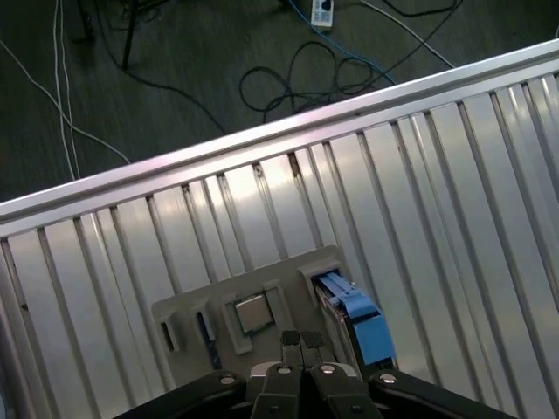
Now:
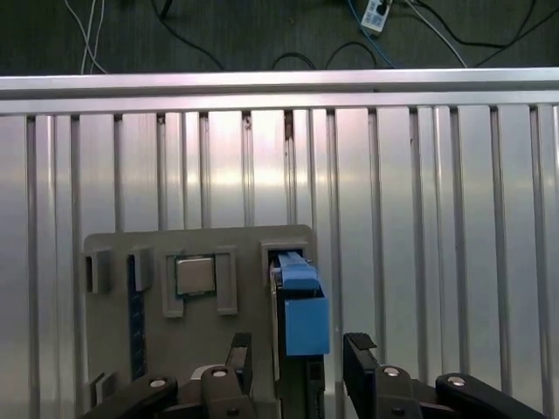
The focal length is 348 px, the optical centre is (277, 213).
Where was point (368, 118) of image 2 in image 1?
[358, 139]
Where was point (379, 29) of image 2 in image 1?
[329, 24]
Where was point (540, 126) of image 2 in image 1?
[501, 106]
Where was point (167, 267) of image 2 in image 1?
[229, 313]
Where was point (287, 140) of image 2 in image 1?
[296, 176]
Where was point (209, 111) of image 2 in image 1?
[224, 171]
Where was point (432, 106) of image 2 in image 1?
[409, 116]
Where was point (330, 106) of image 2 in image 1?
[324, 139]
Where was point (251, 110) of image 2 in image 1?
[260, 161]
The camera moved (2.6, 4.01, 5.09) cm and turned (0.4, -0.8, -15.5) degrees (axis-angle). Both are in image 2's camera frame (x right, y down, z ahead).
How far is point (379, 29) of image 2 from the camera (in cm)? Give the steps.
Same point in image 1: (329, 24)
Lens distortion: small
Without the rotation = (329, 24) rotated by (-0.4, 0.8, 15.5) degrees = (382, 48)
Shift in y = 48 - 29 = 19 px
Pixels from centre = 48 - 213 = -165 px
Depth = (focal length × move down - pixels from centre × move ahead) / shift = (348 × 4.01 - (-165) × 5.09) / 19 = (1395.48 - (-839.85)) / 19 = 2235.33 / 19 = 117.6 cm
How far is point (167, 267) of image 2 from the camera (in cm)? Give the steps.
Same point in image 1: (229, 313)
Lens distortion: small
Without the rotation = (229, 313) rotated by (-0.4, 0.8, 15.5) degrees = (209, 300)
Shift in x = 209 - 167 = 42 px
Pixels from centre = 209 - 277 = -68 px
Depth = (focal length × move right - pixels from centre × move ahead) / shift = (348 × 2.6 - (-68) × 5.09) / 42 = (904.8 - (-346.12)) / 42 = 1250.92 / 42 = 29.8 cm
